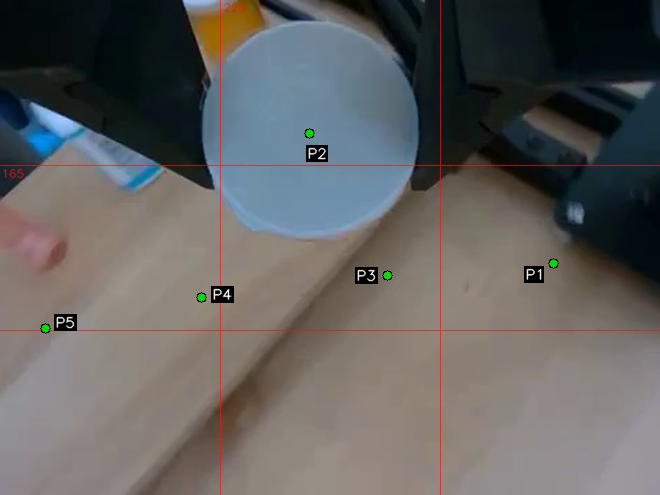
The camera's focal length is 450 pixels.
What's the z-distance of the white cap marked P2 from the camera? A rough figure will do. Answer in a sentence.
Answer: The camera is separated from the white cap marked P2 by 4 inches.
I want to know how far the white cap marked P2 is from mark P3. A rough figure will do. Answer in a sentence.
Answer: As the crow flies, the white cap marked P2 to mark P3 is 7 inches.
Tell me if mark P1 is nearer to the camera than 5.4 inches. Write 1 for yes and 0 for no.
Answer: 0
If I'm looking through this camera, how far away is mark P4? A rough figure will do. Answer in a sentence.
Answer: Along the camera's viewing axis, mark P4 is 9 inches out.
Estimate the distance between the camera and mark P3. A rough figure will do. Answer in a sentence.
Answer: The photo places mark P3 at a depth of 10 inches.
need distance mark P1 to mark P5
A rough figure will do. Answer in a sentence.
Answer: Measured in 3D, the distance from mark P1 to mark P5 is 11 inches.
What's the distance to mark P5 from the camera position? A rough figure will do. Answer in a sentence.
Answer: The z-distance from the camera to mark P5 is 10 inches.
